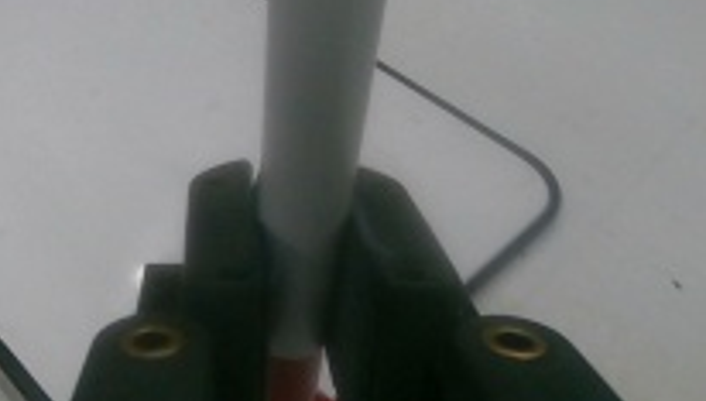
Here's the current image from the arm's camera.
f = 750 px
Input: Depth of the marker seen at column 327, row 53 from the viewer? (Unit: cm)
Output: 7.3 centimeters
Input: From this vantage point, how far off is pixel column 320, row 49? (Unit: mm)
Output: 73 millimeters
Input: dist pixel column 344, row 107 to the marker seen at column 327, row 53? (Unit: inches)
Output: 0.3 inches
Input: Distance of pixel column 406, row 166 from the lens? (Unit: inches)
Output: 9.1 inches
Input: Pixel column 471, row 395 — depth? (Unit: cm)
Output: 6.9 centimeters
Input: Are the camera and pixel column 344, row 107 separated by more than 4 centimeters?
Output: yes
